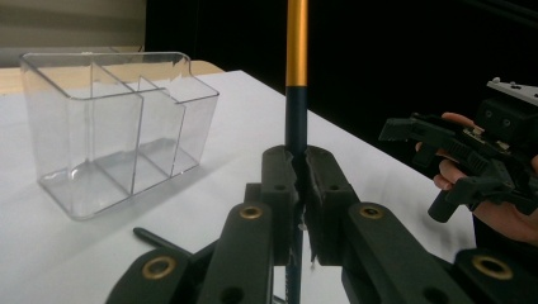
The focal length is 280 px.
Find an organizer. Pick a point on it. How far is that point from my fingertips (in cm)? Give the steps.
Where the fingertips would meet: at (294, 168), depth ≈ 11.2 cm
Organizer: at (122, 105), depth ≈ 17.0 cm
Forward = object depth - fingertip depth = 17.0 - 11.2 = 5.8 cm
Right of the fingertips ≈ -10.1 cm
Down from the fingertips ≈ -3.5 cm
Total distance = sqrt(forward^2 + right^2 + down^2) = sqrt(5.8^2 + (-10.1)^2 + (-3.5)^2) = 12.2 cm
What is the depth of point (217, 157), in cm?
31.6
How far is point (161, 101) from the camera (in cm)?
19.5
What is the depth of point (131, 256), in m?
0.190
